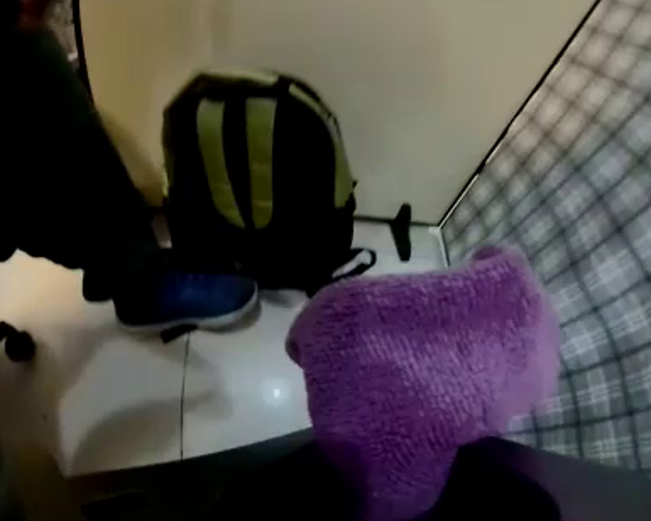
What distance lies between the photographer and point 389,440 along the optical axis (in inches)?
2.25

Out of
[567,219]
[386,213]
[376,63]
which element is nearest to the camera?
[567,219]

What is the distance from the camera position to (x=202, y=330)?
1.503ft

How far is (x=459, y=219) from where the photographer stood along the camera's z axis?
2.139 ft

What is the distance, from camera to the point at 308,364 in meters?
0.07

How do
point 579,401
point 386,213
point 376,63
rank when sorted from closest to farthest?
1. point 579,401
2. point 376,63
3. point 386,213

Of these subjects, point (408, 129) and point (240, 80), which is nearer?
point (240, 80)

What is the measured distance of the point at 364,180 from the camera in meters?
0.63

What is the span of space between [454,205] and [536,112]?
0.34 meters

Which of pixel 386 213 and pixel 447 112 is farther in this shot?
pixel 386 213

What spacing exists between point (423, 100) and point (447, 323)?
0.56 m

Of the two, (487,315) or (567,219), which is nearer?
(487,315)

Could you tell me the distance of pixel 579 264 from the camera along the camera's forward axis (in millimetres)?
246

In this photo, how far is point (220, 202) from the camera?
38.8 cm

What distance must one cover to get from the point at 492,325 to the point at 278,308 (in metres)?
0.47

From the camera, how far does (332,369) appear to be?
0.07 m

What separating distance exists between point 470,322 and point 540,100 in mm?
616

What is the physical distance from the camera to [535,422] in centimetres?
27.0

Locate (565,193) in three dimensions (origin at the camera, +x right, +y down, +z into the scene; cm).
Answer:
(37.6, -12.6, 29.8)

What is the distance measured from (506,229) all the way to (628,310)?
0.30 meters

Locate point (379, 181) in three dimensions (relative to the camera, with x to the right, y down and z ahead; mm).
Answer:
(130, -202, 634)

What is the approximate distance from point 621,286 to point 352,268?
0.50m

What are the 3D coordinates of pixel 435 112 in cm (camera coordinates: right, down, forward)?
(21.7, -32.6, 48.6)
